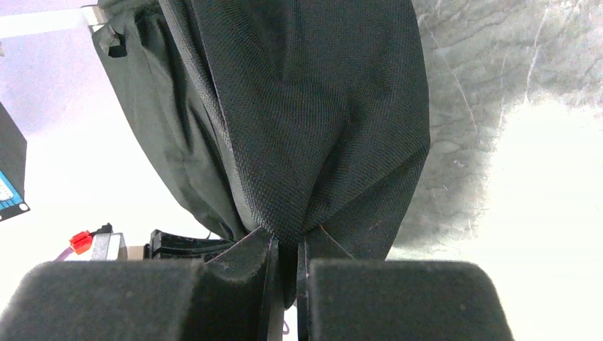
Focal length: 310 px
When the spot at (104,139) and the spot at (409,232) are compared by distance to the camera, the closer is the spot at (409,232).
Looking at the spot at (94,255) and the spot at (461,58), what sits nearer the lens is the spot at (461,58).
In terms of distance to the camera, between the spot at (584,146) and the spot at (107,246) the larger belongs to the spot at (107,246).
